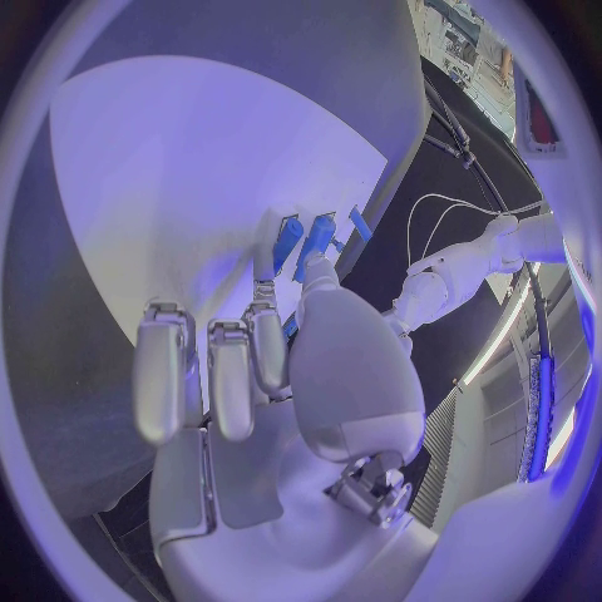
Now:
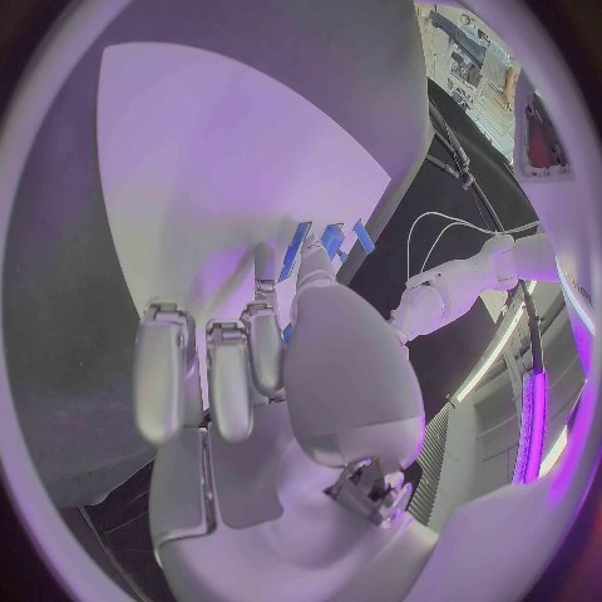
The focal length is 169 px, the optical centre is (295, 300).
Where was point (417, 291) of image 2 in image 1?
[418, 279]
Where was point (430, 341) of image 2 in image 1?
[435, 327]
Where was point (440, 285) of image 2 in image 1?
[443, 271]
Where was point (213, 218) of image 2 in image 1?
[184, 226]
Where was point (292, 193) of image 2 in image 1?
[274, 186]
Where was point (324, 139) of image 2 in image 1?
[305, 123]
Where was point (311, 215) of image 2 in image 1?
[298, 207]
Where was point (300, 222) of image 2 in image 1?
[284, 216]
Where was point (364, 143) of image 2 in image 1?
[354, 124]
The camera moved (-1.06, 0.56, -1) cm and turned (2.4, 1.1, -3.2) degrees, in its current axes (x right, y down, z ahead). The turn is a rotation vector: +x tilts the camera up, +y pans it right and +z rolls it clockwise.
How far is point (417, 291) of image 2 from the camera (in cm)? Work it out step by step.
Same point in image 1: (418, 279)
Lens distortion: too large to triangulate
Estimated depth ≈ 30.3 cm
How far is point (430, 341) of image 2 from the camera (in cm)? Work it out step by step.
Same point in image 1: (435, 327)
Lens distortion: too large to triangulate
Estimated depth ≈ 82.6 cm
